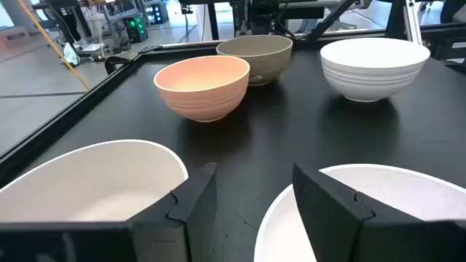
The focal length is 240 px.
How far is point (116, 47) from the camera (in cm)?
430.3
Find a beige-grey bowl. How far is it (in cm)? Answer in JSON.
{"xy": [253, 47], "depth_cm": 54.3}
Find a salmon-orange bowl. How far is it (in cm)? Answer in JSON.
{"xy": [191, 97], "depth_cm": 31.6}
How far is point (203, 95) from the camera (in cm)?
31.5
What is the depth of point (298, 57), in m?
0.610
